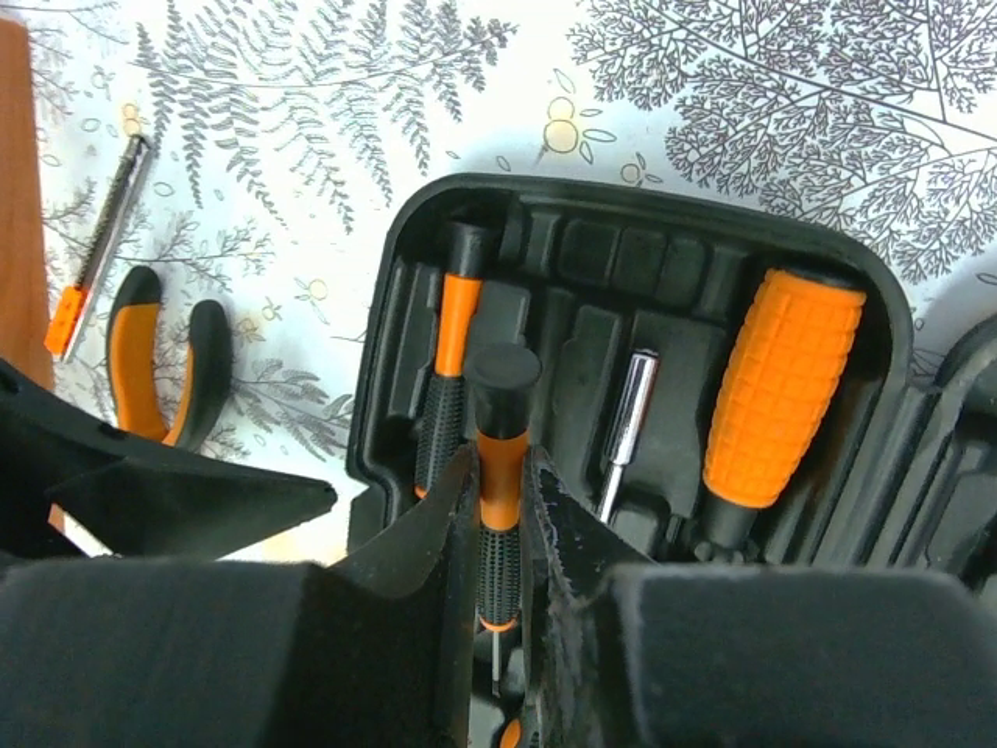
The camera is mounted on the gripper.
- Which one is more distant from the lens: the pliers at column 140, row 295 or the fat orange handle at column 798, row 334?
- The pliers.
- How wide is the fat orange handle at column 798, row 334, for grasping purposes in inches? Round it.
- 1 inch.
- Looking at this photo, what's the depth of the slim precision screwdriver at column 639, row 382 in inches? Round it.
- 7 inches.
